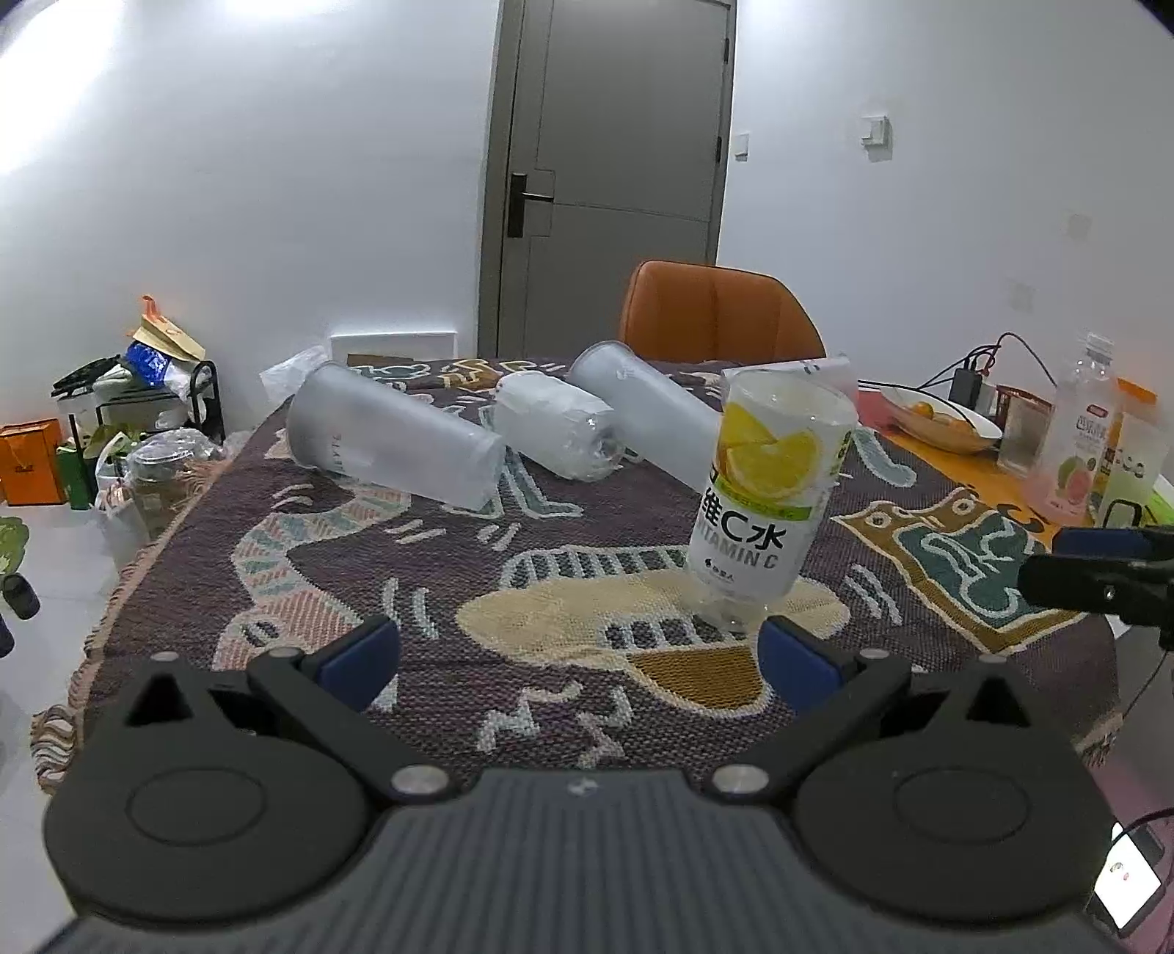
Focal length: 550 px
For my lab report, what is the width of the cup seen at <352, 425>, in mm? 65 millimetres
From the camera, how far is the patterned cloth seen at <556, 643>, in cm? 25.9 centimetres
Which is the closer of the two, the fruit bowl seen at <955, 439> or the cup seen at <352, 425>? the cup
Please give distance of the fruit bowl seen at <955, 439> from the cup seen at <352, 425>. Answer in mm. 693 millimetres
